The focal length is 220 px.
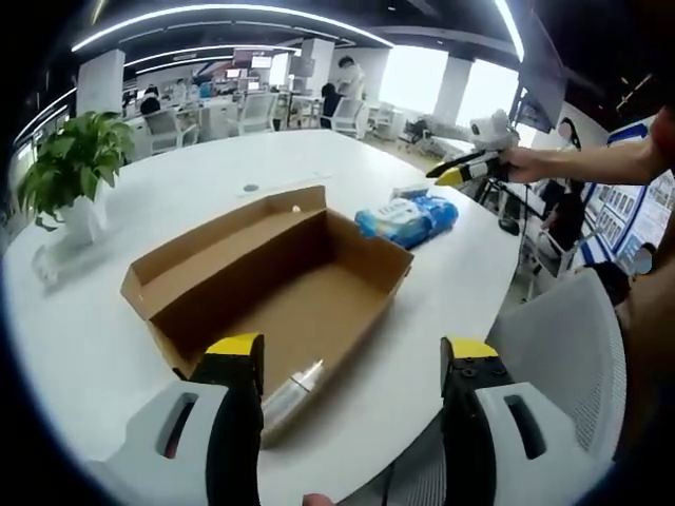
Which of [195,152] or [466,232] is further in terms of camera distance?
[195,152]

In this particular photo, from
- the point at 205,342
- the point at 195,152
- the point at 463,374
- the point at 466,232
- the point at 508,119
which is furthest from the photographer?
the point at 195,152

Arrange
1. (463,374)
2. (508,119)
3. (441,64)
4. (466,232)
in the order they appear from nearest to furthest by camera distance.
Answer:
(463,374) → (508,119) → (466,232) → (441,64)

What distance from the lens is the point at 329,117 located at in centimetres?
270.6

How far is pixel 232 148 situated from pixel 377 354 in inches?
34.82

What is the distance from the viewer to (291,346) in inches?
9.70

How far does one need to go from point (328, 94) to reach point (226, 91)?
10.215ft

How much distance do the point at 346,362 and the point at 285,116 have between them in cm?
426.5

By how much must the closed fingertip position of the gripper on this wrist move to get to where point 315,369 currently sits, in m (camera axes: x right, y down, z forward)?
(-0.031, 0.084, 0.088)

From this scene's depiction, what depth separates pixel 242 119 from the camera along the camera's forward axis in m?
2.03

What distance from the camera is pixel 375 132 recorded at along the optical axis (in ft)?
14.64

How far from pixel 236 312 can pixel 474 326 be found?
364mm

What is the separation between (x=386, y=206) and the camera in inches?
16.88

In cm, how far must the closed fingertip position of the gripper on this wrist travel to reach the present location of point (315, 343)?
15.4

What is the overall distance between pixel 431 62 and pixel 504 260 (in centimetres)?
545.3

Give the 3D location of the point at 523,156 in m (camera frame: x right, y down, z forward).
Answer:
(0.315, -0.157, 0.281)

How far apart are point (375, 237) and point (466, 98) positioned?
5175mm

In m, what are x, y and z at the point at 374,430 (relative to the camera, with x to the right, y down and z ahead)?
(0.031, 0.205, 0.182)

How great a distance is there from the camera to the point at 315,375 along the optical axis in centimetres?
20.5

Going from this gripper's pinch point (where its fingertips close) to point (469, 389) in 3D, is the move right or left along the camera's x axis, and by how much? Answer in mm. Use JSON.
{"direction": "right", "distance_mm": 48}

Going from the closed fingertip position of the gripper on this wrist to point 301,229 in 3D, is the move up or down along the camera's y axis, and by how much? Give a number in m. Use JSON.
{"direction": "up", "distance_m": 0.072}

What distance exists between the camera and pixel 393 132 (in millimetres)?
4412

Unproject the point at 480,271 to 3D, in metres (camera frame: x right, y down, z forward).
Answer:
(0.295, 0.059, 0.429)

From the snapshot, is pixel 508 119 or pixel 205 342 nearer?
pixel 205 342

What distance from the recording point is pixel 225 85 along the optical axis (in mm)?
3735

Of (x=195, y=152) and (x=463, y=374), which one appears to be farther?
(x=195, y=152)

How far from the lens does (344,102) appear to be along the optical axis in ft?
8.54
